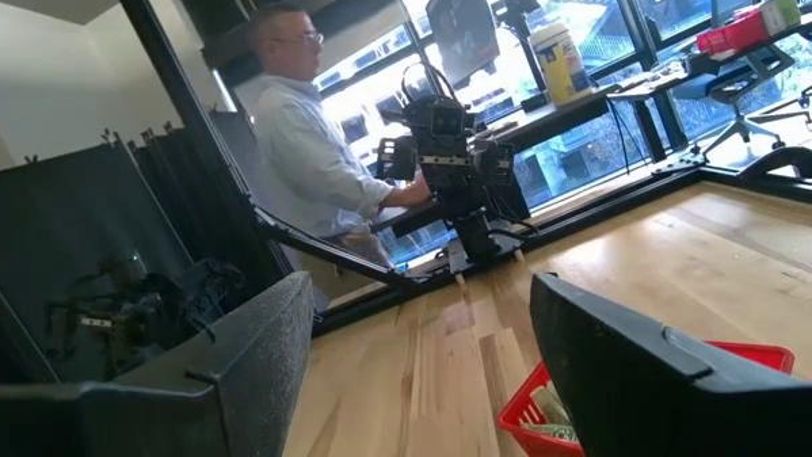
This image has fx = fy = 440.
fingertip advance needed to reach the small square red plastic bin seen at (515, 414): 153 millimetres
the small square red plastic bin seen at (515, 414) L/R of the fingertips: Right
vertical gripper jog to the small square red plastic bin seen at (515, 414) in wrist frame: Down by 194 millimetres
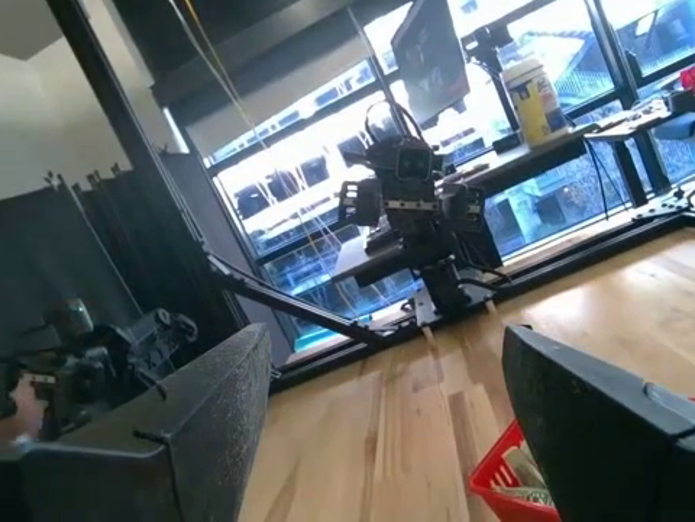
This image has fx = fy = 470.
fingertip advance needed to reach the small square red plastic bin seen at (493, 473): 160 millimetres
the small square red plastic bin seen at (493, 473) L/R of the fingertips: Right
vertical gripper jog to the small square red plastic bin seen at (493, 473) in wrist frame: Down by 197 millimetres
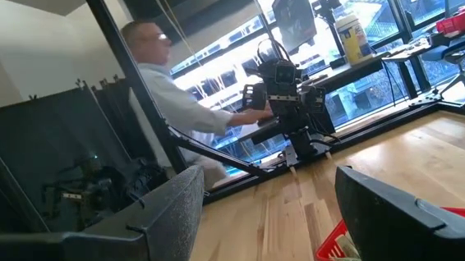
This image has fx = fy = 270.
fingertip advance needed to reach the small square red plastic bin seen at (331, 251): 158 millimetres
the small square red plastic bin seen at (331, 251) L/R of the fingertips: Right
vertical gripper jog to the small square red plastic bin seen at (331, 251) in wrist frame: Down by 199 millimetres
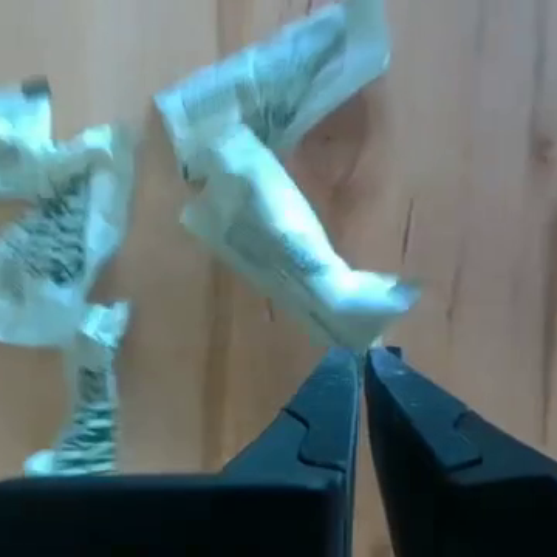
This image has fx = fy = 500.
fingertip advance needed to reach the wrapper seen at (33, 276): 23 millimetres
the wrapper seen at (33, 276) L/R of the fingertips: Left
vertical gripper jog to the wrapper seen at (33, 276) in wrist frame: Up by 12 millimetres
